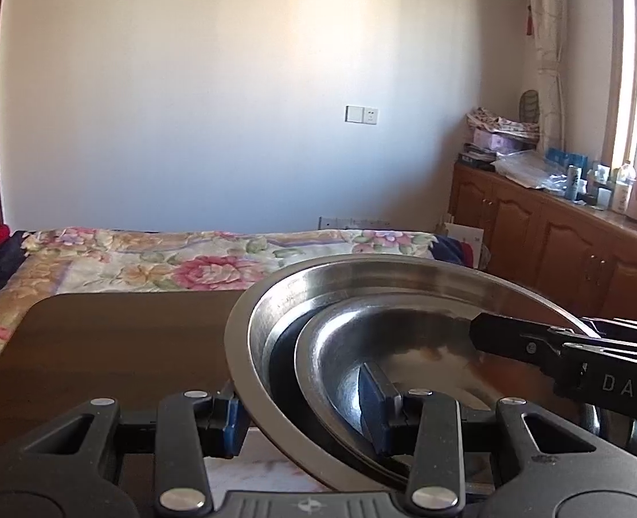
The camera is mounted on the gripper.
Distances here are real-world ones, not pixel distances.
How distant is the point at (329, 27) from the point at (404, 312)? Approx. 209 cm
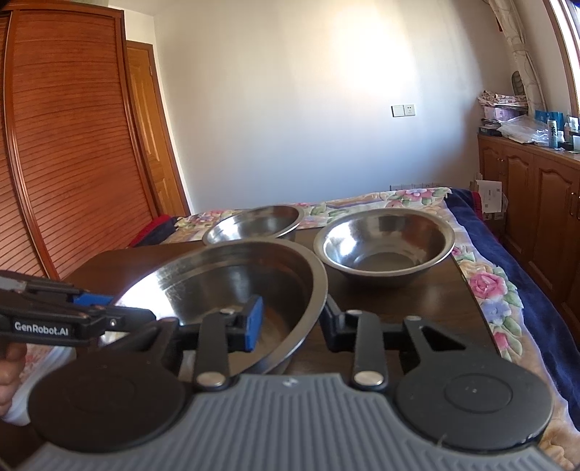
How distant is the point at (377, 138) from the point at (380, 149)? Approx. 8 cm
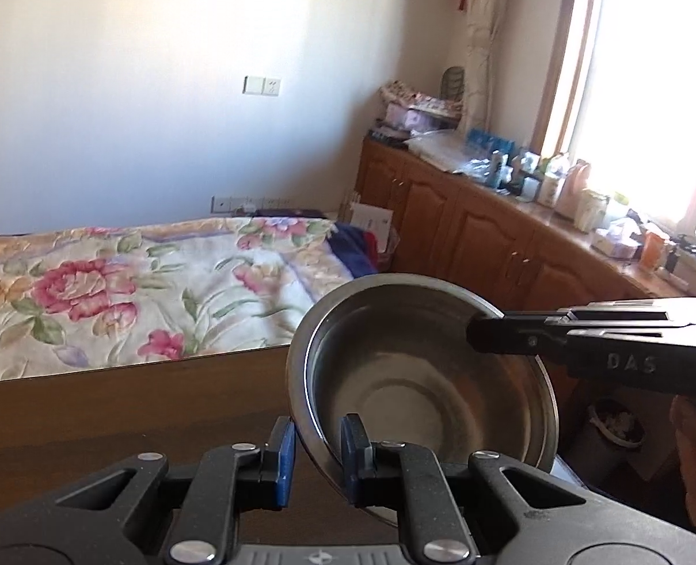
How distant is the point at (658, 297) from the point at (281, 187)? Approx. 174 cm
